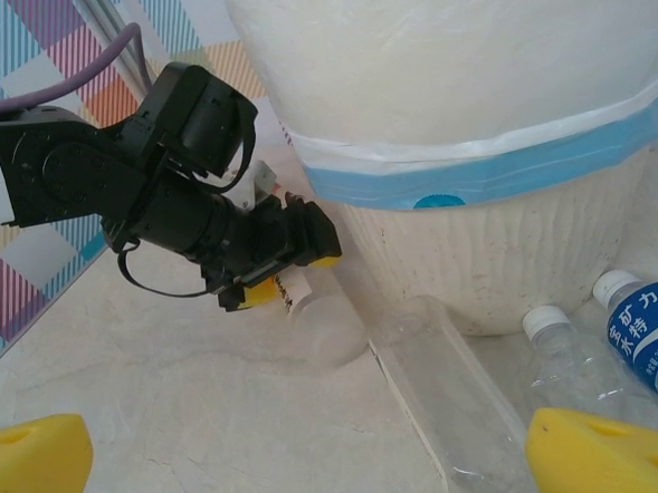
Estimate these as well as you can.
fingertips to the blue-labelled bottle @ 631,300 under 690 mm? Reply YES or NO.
YES
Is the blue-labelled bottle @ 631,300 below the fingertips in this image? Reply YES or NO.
NO
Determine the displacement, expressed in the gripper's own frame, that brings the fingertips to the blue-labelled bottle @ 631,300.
right 217 mm; down 73 mm; forward 182 mm
